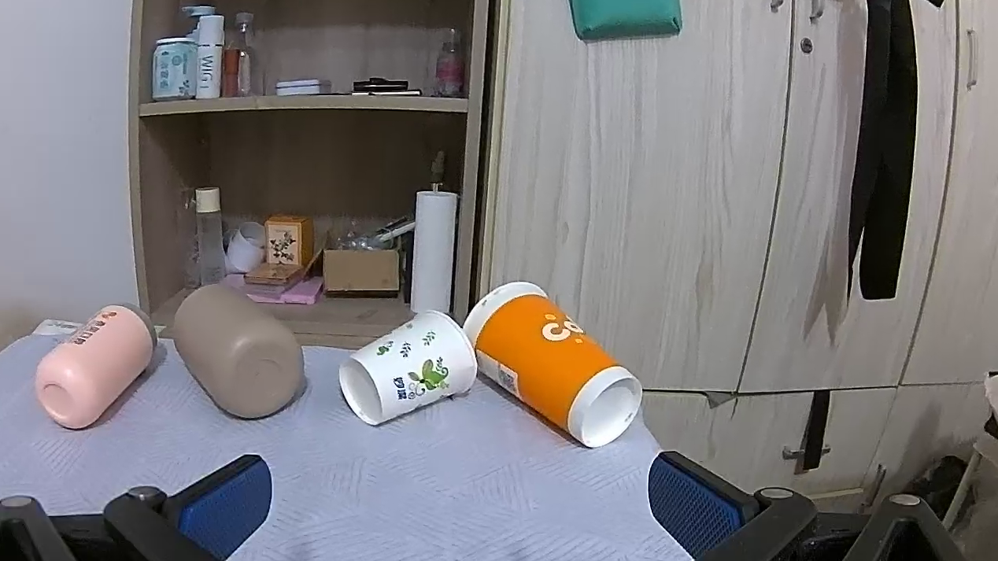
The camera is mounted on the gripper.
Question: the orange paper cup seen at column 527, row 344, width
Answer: 6.8 centimetres

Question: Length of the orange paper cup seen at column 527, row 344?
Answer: 15.4 centimetres

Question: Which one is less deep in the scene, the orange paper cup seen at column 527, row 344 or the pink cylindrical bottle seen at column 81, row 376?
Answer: the pink cylindrical bottle

